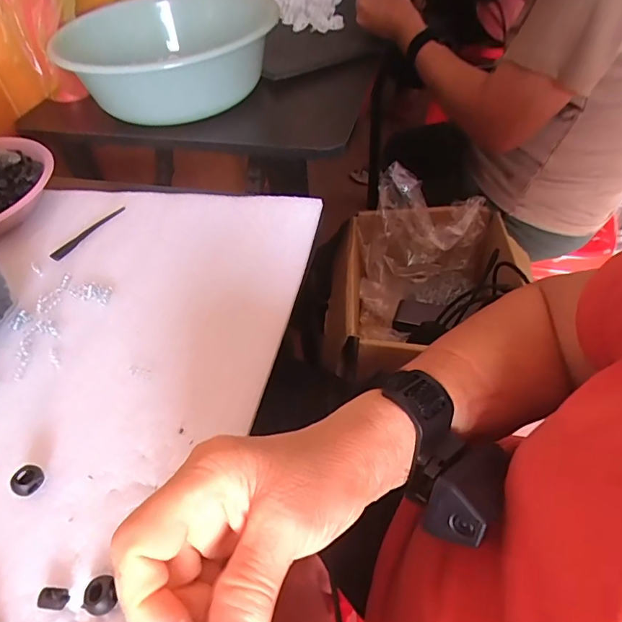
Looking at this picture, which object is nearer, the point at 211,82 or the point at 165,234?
the point at 165,234

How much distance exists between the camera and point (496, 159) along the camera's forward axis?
2.352 feet

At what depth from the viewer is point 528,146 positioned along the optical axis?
0.69m

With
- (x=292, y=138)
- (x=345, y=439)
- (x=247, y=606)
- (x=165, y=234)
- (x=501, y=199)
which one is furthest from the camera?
(x=501, y=199)

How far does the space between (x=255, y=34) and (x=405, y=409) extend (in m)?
0.61

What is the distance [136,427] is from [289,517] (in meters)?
0.16

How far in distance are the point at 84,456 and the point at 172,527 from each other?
14.5cm

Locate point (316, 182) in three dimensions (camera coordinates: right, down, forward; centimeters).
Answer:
(1.8, -46.5, 165.8)

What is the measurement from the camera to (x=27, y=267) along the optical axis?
1.337ft

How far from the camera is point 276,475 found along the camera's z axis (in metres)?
0.19

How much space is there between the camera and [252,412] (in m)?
0.31

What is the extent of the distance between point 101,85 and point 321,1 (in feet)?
1.47

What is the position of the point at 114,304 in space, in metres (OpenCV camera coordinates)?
(-0.168, -0.006, 0.381)

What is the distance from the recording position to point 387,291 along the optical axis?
0.73m

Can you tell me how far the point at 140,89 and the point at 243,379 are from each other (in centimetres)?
41.8

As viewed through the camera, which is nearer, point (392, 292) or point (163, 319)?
point (163, 319)

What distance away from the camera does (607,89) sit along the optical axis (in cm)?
57.2

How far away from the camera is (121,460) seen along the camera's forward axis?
0.29 m

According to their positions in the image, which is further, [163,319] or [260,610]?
[163,319]

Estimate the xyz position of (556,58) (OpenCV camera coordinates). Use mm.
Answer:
(360, -371, 686)

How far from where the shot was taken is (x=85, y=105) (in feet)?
2.23

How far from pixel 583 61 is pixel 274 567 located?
61.2 centimetres

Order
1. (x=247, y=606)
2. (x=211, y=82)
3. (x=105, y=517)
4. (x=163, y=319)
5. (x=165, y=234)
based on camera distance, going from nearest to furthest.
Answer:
(x=247, y=606), (x=105, y=517), (x=163, y=319), (x=165, y=234), (x=211, y=82)
